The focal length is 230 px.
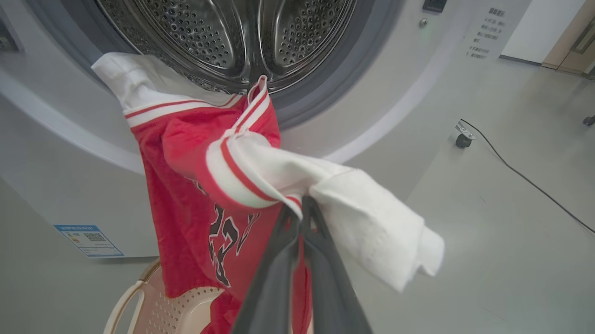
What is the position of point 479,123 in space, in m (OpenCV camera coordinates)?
(0.861, -0.272, 1.054)

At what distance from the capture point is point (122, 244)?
0.392 meters

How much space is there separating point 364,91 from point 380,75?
0.075 feet

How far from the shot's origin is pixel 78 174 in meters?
0.272

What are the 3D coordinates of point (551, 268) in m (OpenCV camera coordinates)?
(0.662, 0.230, 0.559)

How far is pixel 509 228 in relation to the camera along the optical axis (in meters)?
0.637

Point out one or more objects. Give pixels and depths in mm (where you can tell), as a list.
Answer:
- black cable (511, 167)
- small caster (463, 138): 863 mm
- basket (135, 297): 293 mm

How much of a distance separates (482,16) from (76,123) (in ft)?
1.402

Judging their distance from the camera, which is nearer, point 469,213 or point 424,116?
point 424,116

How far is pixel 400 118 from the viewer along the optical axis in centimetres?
27.1

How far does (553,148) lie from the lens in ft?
3.319

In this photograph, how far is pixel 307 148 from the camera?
0.305m

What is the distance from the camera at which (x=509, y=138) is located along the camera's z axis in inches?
39.62

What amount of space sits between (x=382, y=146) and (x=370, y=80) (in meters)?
0.089

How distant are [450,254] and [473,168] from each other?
0.435 metres

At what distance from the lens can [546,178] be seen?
0.836 metres

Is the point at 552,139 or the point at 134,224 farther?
the point at 552,139

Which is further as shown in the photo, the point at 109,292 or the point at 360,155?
the point at 109,292
